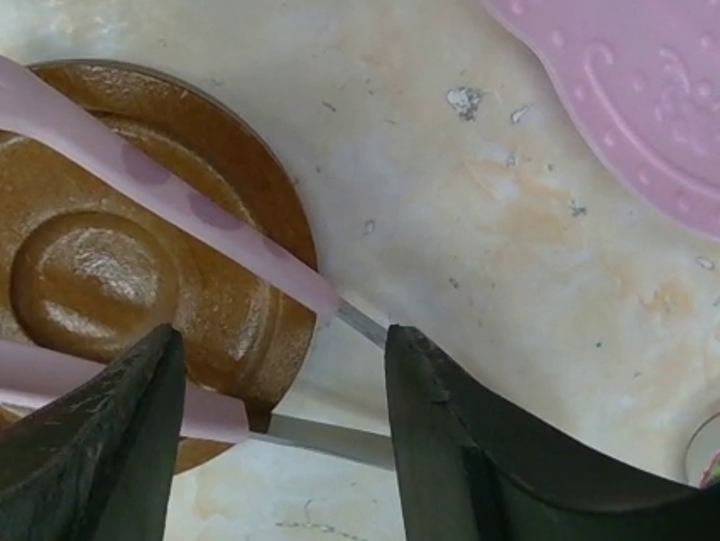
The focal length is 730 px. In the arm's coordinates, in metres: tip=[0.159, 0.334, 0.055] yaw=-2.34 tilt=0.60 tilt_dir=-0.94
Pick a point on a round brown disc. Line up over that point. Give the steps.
Round brown disc: at (5, 242)
Spot straight below the gripper: (274, 283)
Offset right in the picture ≈ -0.064 m
Offset up in the picture ≈ 0.012 m
Picture right, in the arm's axes = (cos(yaw), sin(yaw)) = (cos(-2.34), sin(-2.34)) = (-0.696, -0.718)
Picture up, in the arm's axes = (-sin(yaw), cos(yaw)) = (0.718, -0.696)
Move = offset right * picture right + offset up * picture up = -0.064 * (-0.696, -0.718) + 0.012 * (0.718, -0.696) = (0.053, 0.038) m
Target = tip + move = (0.159, 0.334) + (0.053, 0.038) = (0.212, 0.372) m
Length of the move = sqrt(0.053^2 + 0.038^2) = 0.065 m
Lined up already (within 0.02 m)? 0.065 >= 0.02, so no
